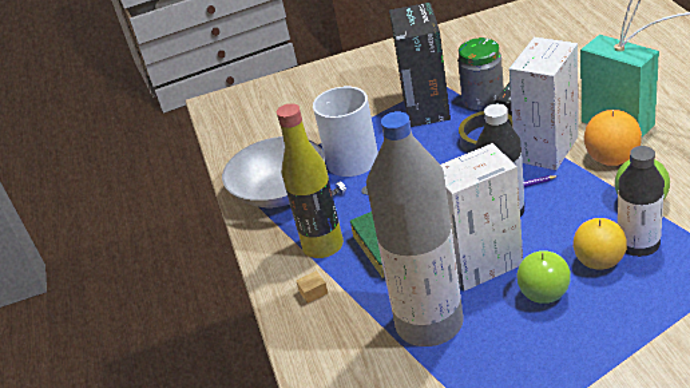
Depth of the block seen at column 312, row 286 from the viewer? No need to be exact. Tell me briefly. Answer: Maybe 120 cm.
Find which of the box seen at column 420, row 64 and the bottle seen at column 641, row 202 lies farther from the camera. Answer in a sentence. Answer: The box is further.
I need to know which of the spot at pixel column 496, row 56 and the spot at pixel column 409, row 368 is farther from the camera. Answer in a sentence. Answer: The spot at pixel column 496, row 56 is deeper.
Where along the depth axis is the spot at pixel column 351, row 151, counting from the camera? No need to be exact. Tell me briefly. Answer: About 138 cm from the camera.
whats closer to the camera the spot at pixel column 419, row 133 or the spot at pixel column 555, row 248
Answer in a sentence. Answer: The spot at pixel column 555, row 248 sits closer.
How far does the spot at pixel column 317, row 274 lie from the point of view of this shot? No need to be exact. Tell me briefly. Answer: About 122 cm from the camera.
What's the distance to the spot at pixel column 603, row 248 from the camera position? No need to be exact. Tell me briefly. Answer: 112 cm or so.
